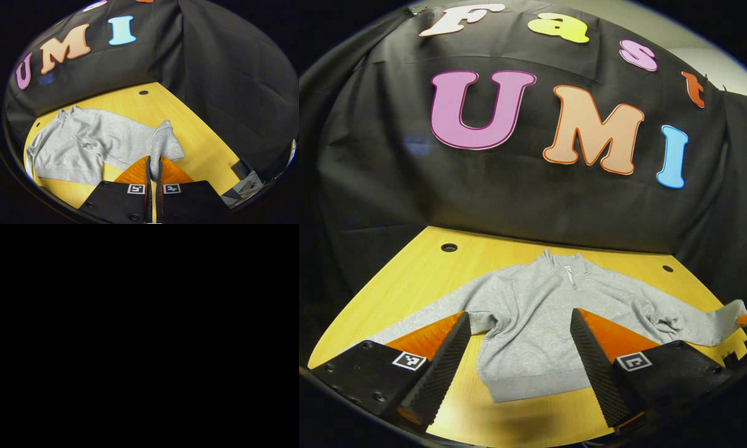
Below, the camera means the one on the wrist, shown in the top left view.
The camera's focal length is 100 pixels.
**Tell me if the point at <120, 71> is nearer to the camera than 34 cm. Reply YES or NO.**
NO.

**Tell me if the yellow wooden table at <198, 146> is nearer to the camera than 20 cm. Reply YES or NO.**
NO.

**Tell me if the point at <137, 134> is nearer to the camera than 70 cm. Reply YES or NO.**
YES.

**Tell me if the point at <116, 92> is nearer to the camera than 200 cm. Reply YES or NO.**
YES.

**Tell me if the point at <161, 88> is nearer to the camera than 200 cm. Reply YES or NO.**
YES.

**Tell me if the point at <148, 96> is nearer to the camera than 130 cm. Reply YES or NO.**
YES.

